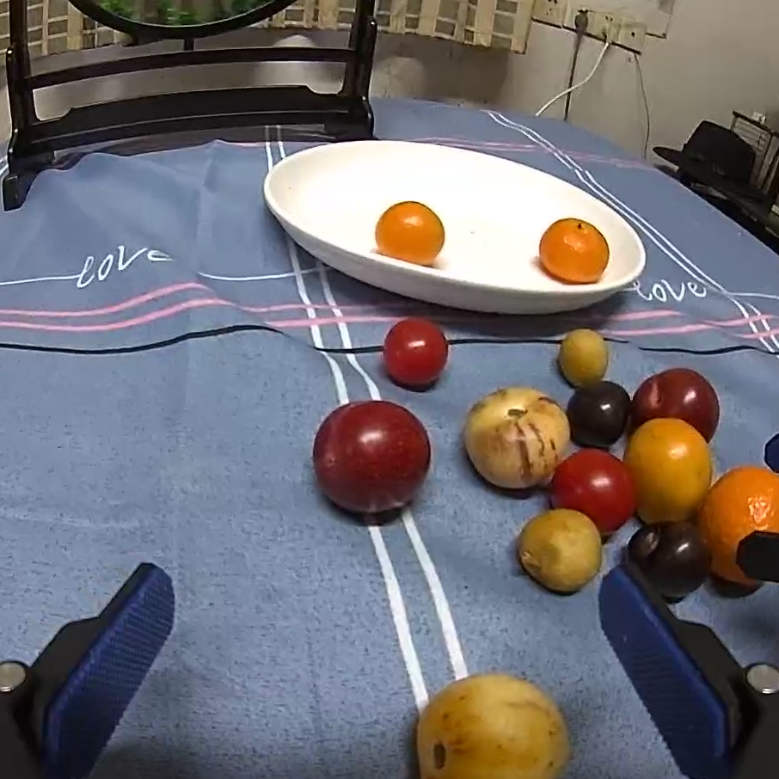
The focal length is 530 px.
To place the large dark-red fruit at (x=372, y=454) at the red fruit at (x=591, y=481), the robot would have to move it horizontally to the right in the image.
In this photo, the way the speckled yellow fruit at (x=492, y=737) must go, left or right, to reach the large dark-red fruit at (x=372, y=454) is left.
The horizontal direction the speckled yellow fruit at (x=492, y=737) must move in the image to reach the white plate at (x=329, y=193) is left.
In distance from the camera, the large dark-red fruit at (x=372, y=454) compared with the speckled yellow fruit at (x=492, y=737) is farther.
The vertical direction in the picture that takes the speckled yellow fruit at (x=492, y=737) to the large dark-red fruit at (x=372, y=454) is up.
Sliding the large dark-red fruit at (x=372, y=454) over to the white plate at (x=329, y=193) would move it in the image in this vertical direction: up.
